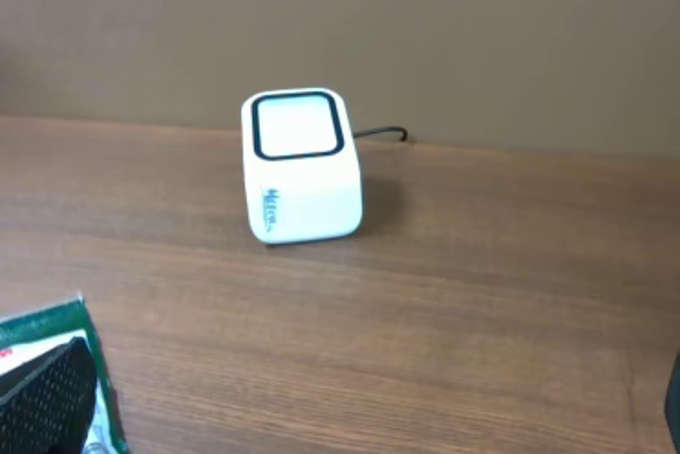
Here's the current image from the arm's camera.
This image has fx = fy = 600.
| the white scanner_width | 87 mm |
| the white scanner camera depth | 455 mm |
